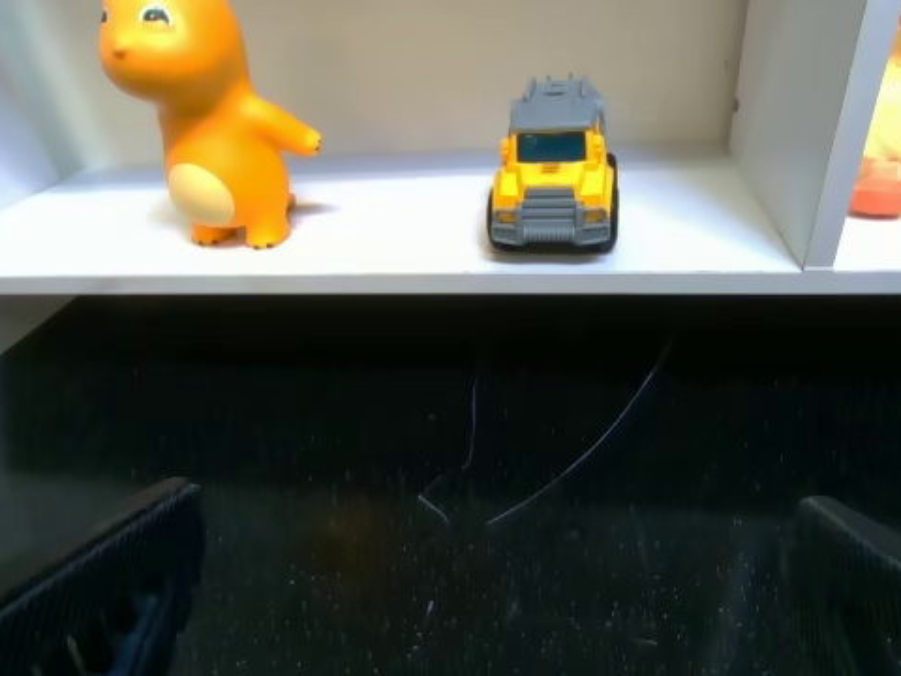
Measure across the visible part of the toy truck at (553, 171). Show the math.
Real size: about 8.2 cm
Endpoints: (552, 246), (555, 79)
Apparent size = sqrt((555 - 552)^2 + (246 - 79)^2) = 167 px
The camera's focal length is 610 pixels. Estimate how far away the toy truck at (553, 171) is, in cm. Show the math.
Distance from the camera = focal length * real size / apparent size = 610 * 8.2 / 167 = 30.0 cm
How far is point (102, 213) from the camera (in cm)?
43.2
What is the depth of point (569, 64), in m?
0.42
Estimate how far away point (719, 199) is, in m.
0.35
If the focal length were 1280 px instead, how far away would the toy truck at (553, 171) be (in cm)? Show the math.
Distance from the camera = focal length * real size / apparent size = 1280 * 8.2 / 167 = 62.9 cm
